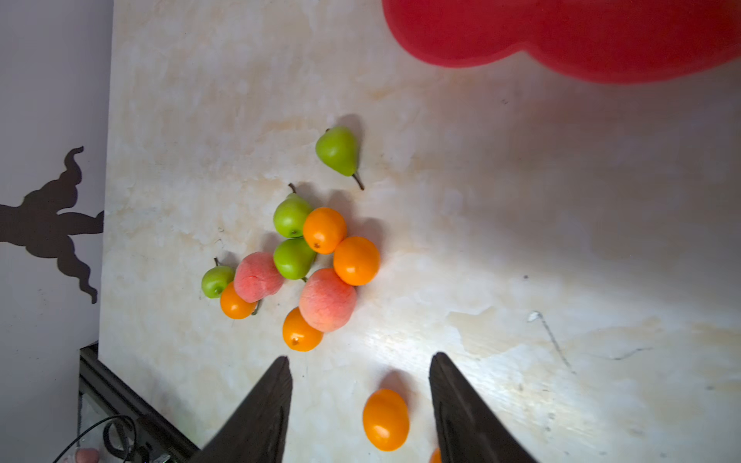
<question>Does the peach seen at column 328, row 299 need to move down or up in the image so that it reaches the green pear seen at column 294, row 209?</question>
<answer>Up</answer>
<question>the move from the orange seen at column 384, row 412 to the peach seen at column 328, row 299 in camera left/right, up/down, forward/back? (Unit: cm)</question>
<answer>Left by 3.8cm, then up by 6.8cm, then forward by 0.5cm</answer>
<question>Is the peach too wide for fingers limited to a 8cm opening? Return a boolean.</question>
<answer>False</answer>
